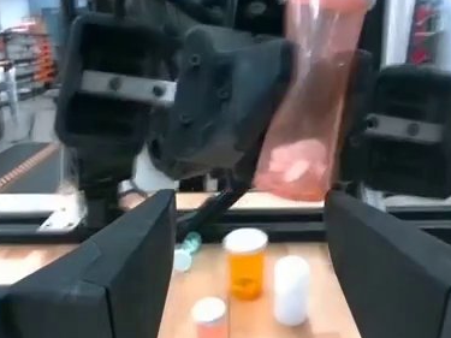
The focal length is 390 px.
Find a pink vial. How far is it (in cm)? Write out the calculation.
Position in the image: (208, 310)
Edge pixels: (195, 326), (228, 322)
Span in pixels = sqrt((228 - 195)^2 + (326 - 322)^2) = 33 px
Physical span ≈ 2.7 cm
Depth = focal length * physical span / span in pixels = 390 * 2.7 / 33 = 31.9 cm
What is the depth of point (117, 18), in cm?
18.8
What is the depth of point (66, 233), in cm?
53.7
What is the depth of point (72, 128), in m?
0.179
